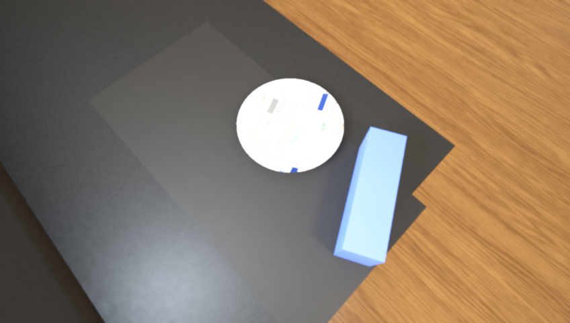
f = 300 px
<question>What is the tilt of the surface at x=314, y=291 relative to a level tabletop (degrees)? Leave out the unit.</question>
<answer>0</answer>
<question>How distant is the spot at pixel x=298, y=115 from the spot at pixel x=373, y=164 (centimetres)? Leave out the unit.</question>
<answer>21.1</answer>
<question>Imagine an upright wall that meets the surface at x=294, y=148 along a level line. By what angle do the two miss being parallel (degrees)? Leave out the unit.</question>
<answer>90</answer>
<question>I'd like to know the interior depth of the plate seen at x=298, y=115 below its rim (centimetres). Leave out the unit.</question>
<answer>1.6</answer>
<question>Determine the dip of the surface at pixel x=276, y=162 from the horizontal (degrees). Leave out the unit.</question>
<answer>23</answer>
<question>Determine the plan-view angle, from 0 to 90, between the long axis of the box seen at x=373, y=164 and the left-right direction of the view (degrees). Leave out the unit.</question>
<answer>73</answer>
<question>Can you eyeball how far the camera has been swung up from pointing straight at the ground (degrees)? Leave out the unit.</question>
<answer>23</answer>
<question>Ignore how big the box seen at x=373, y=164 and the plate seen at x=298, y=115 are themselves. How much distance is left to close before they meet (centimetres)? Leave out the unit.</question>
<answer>4.1</answer>
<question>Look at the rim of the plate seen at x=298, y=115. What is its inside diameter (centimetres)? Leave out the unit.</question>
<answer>21.8</answer>
